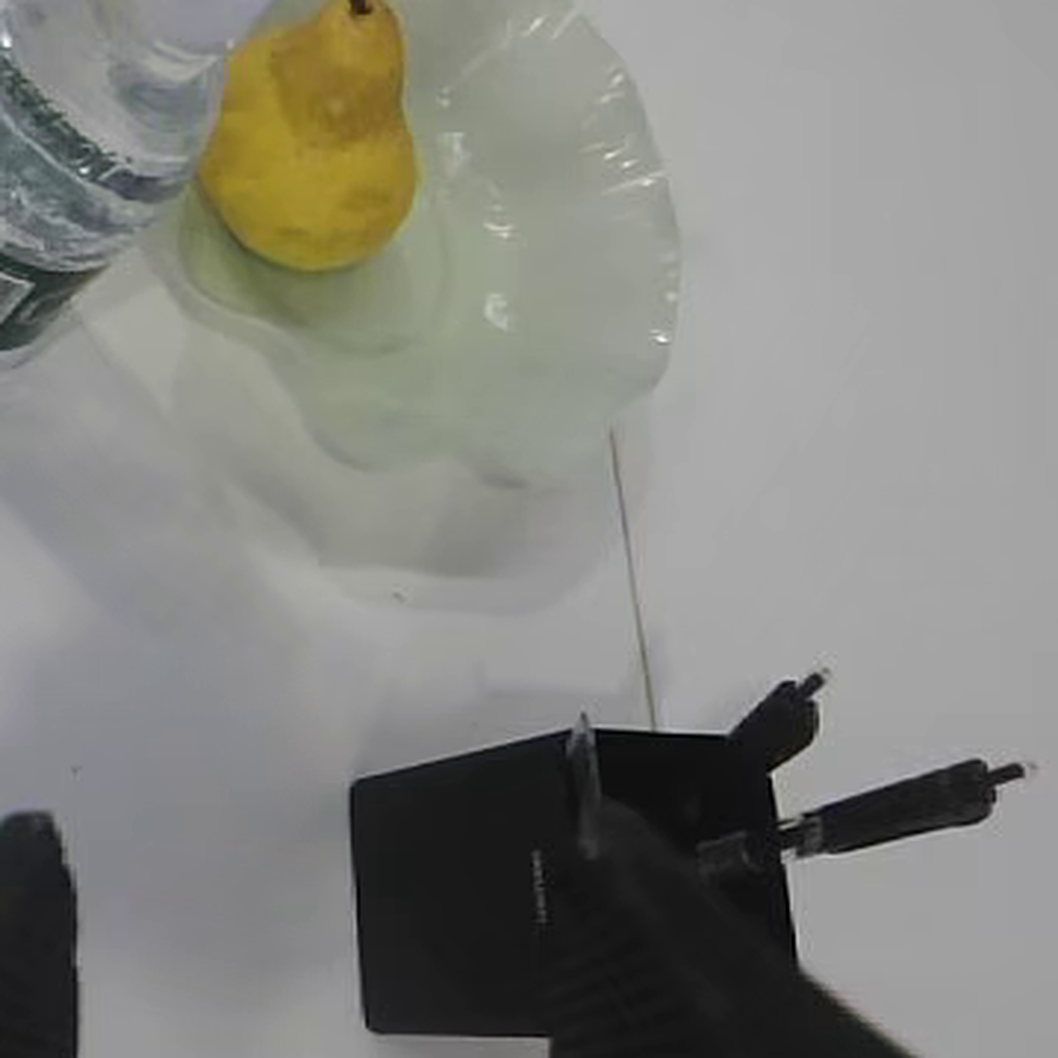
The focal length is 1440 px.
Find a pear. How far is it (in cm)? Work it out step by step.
Pixel: (307, 175)
Edges: (294, 28), (319, 268)
Apparent size = √((319 - 294)² + (268 - 28)²) = 241 px
True size ≈ 7.2 cm
Depth = focal length · true size / apparent size = 1440 · 7.2 / 241 = 43.0 cm
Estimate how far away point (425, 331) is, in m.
0.520
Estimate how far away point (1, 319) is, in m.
0.377
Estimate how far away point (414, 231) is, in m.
0.531
